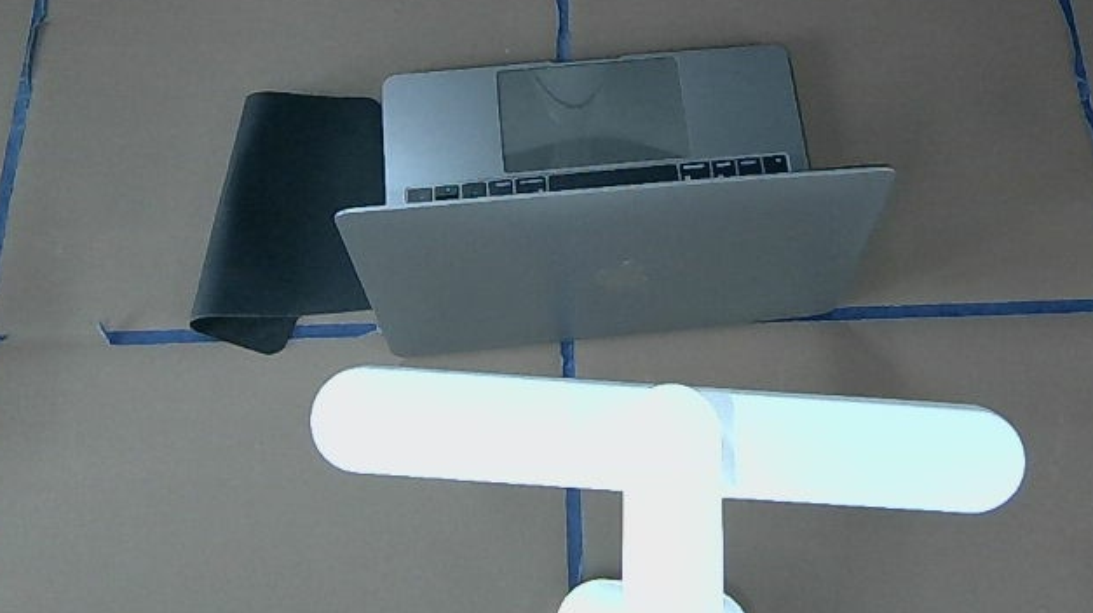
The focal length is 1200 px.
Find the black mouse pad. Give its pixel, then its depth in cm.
(278, 255), 83.8 cm
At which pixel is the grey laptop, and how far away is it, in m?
(530, 208), 0.651 m
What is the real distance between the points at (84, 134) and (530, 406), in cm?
56.4
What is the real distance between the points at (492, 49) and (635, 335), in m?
0.251
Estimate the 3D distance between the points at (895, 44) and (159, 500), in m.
0.618
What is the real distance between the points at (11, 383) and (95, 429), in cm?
6.7
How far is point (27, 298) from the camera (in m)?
0.823
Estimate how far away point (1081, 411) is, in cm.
82.6
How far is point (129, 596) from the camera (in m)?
0.753
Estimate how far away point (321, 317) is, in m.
0.827
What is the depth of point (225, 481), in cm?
78.2
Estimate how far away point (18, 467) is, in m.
0.781
